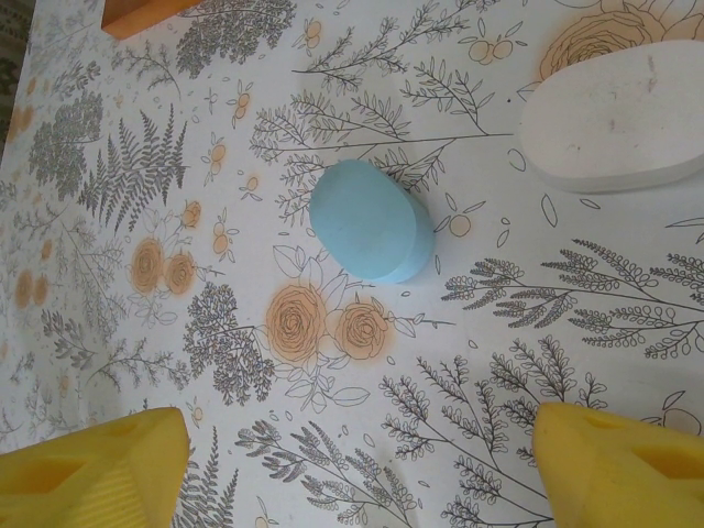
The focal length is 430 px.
The white oval case @ [616, 116] lands on which side, left or right, if the image is flipped side-to-side?
left
To slip past the white oval case @ [616, 116] without contact, should the gripper travel along the left or right part of the frame?
left
